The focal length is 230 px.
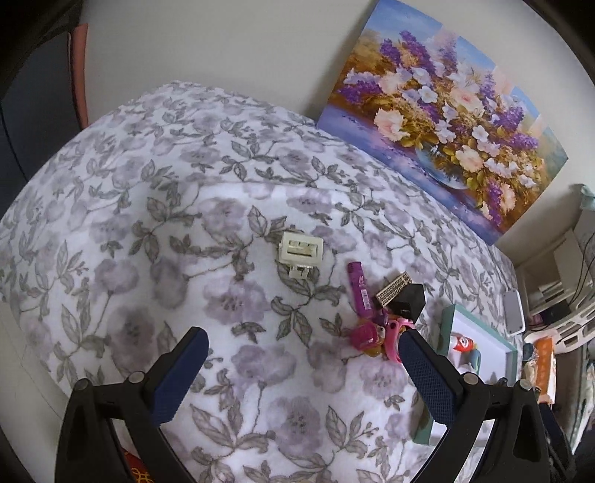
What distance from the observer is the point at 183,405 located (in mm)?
177

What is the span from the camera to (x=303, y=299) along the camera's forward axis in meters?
0.275

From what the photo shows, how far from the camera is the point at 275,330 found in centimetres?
24.7

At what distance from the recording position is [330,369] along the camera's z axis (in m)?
0.244

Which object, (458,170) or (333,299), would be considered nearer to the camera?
(333,299)

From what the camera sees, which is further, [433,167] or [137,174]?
[433,167]

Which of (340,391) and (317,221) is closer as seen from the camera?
(340,391)

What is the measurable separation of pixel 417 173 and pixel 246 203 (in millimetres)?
413

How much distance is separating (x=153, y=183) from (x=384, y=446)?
49.3cm

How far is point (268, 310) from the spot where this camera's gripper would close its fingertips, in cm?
13.2

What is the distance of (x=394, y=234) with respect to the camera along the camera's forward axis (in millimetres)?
370

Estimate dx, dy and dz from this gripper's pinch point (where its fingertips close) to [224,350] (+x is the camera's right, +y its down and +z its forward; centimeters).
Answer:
(-8.1, 6.0, 8.9)

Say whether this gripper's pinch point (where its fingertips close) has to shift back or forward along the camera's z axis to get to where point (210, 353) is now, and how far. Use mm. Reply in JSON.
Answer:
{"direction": "forward", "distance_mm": 83}

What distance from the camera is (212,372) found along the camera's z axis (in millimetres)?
205

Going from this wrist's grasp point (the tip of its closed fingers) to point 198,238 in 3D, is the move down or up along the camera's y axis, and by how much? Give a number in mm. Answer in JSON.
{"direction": "up", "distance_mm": 64}

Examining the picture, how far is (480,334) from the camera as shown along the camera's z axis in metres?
0.338

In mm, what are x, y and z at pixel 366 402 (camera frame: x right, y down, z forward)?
(79, 173, 234)

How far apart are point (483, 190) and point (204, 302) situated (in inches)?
25.04

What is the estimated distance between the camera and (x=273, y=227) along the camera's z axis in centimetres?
30.8

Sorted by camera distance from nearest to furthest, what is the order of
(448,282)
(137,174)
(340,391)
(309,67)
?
(340,391) → (137,174) → (448,282) → (309,67)

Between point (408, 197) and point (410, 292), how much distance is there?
259 mm

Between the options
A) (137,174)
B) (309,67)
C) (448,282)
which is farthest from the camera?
(309,67)

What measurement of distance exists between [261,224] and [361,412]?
0.276 m

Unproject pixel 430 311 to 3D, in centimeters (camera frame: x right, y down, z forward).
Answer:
(21.1, 8.2, 32.7)

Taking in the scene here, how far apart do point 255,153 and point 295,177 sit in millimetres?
88

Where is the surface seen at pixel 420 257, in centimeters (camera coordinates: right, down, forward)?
(21.2, -0.8, 36.9)

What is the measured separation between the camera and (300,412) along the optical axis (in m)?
0.210
